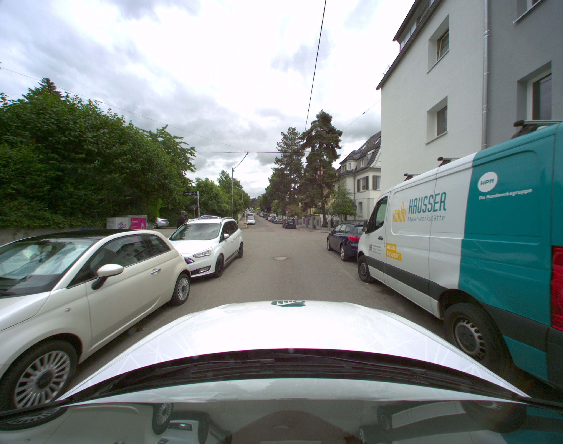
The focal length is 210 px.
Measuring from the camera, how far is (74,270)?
219 cm

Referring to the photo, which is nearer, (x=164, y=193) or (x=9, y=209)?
(x=9, y=209)

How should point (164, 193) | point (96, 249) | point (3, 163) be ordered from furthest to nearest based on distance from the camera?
point (164, 193) > point (3, 163) > point (96, 249)

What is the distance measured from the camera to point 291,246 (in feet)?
39.1

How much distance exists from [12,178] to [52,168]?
1017mm

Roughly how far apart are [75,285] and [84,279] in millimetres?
132

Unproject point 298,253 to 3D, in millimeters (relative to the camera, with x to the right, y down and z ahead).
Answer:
(606, 1473, 9537)

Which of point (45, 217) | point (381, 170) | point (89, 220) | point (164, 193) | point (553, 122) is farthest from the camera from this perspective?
point (381, 170)

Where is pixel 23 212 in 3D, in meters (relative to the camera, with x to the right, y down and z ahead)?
(-6.90, -0.22, 5.55)

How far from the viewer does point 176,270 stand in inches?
151

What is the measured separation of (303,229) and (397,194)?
84.9 feet

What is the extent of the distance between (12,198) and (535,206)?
9.71 meters

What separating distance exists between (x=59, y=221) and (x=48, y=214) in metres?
0.32

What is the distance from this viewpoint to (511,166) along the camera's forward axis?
1.84 meters

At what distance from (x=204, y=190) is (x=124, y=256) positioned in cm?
2659

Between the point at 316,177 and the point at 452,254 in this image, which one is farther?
the point at 316,177

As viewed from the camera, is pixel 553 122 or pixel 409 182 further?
pixel 409 182

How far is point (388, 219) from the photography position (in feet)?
13.0

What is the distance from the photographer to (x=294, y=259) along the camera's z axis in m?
8.11

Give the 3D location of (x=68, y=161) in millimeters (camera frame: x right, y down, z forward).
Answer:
(-6919, -1856, 6711)

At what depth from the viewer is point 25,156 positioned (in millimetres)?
5467

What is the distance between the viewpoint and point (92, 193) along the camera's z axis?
672 cm

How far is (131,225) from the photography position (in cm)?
898
